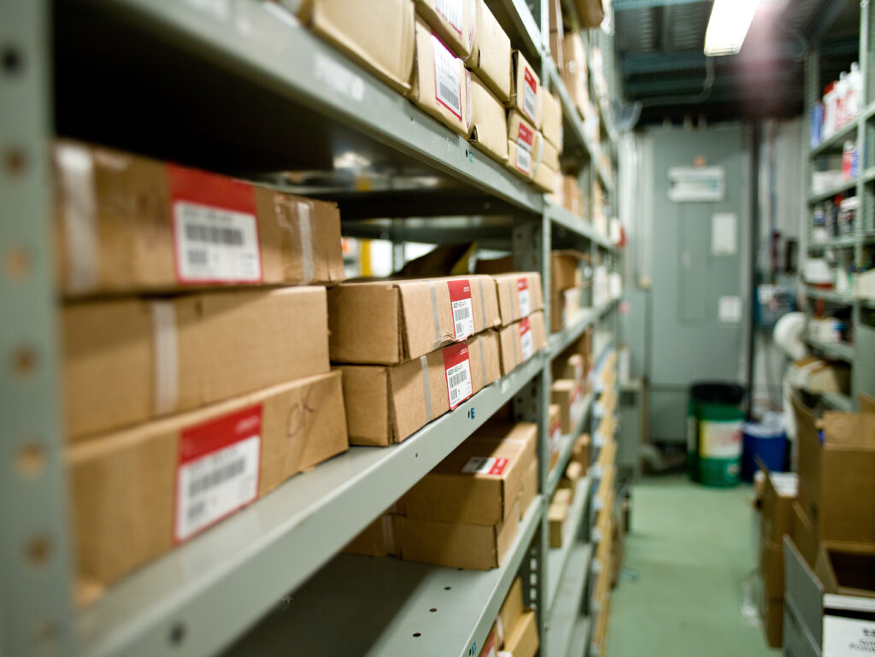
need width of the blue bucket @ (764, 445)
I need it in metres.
Approximately 0.295m
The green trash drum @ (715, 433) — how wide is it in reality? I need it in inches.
Approximately 14.3in
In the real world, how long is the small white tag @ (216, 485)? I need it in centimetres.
Approximately 9.3cm
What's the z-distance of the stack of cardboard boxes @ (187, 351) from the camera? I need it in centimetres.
Approximately 53.3cm
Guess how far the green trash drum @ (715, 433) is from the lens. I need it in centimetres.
Approximately 460.5cm
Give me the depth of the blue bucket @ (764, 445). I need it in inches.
Approximately 178.8in
